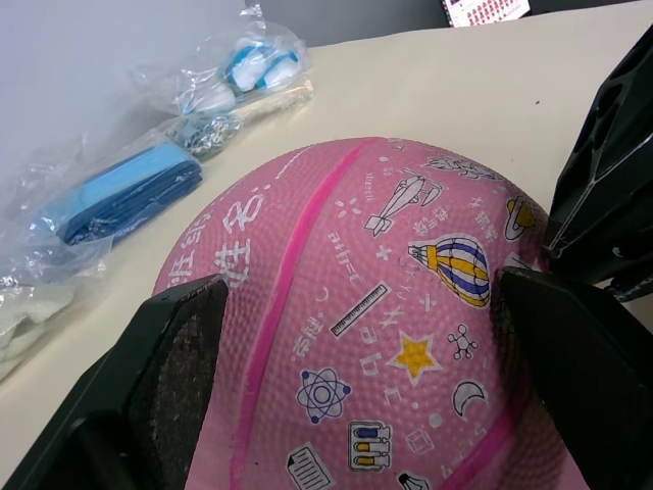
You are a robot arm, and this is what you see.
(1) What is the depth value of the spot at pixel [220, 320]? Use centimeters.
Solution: 10.2 centimeters
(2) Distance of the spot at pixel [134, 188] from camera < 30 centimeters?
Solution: no
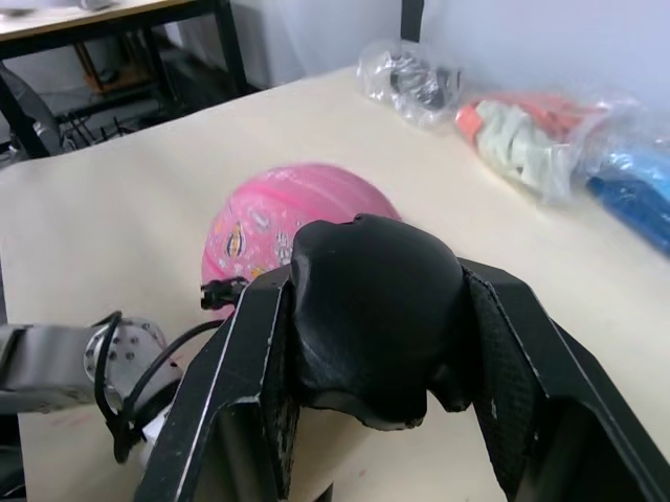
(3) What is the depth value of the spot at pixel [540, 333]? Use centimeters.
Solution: 6.3 centimeters
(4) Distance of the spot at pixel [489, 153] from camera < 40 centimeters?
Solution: no
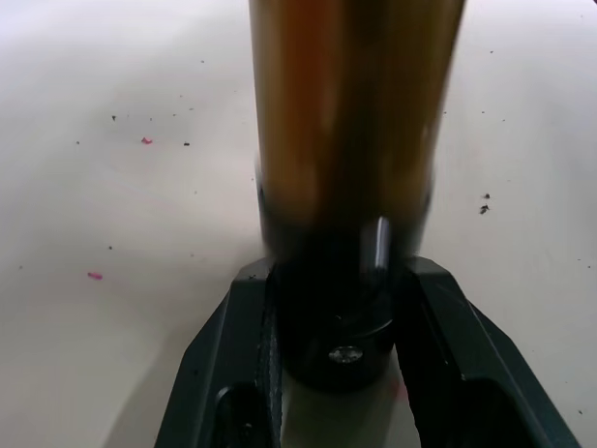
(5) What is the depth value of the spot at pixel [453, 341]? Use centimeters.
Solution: 6.2 centimeters
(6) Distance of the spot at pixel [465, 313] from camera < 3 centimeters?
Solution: no
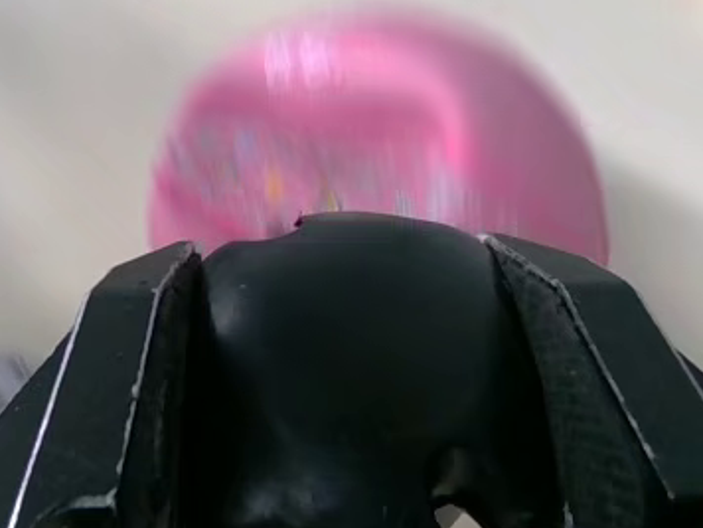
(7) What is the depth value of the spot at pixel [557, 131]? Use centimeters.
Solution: 26.9 centimeters
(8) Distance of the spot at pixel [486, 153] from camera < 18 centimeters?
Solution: no
